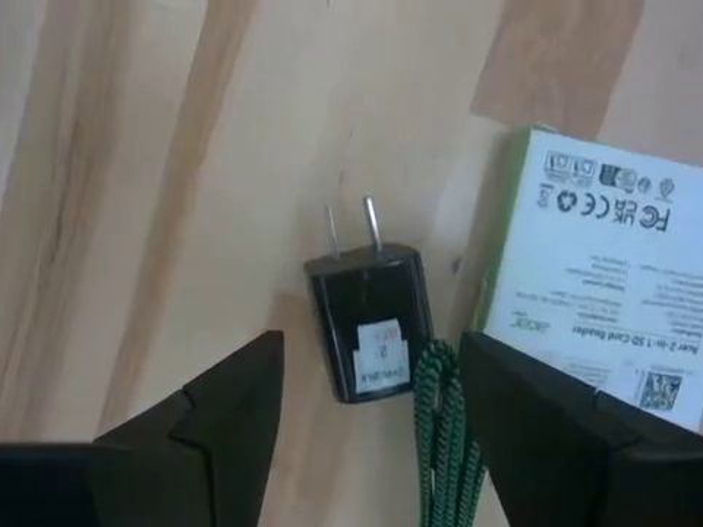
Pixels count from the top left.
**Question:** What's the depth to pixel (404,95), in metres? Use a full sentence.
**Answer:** The z-distance from the camera to pixel (404,95) is 0.155 m.

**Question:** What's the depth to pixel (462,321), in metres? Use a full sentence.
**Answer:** The z-distance from the camera to pixel (462,321) is 0.168 m.

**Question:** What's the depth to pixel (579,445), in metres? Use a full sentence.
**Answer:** The z-distance from the camera to pixel (579,445) is 0.066 m.

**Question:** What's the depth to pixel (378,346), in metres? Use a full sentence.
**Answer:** The z-distance from the camera to pixel (378,346) is 0.130 m.

